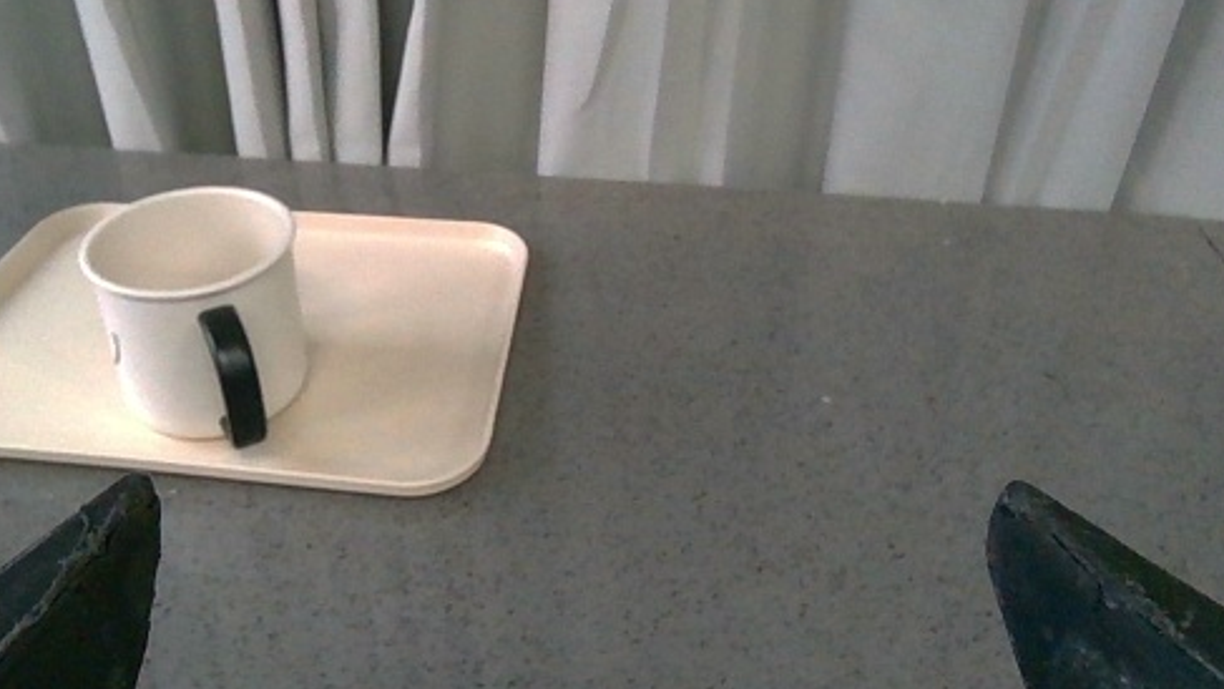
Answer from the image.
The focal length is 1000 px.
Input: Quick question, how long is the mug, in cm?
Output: Best guess, 12.1cm.
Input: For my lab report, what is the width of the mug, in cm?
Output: Probably around 8.4cm.
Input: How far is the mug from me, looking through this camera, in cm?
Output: That's 43.9cm.
